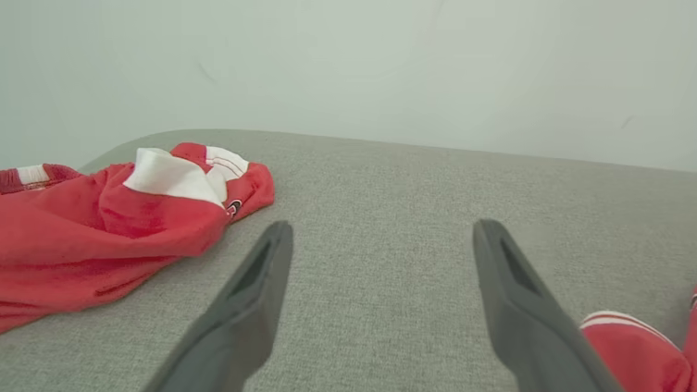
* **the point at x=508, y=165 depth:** 422 mm
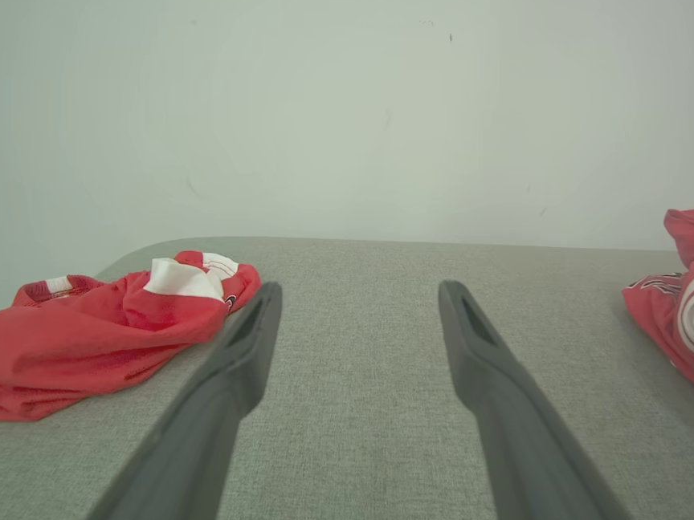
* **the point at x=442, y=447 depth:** 221 mm
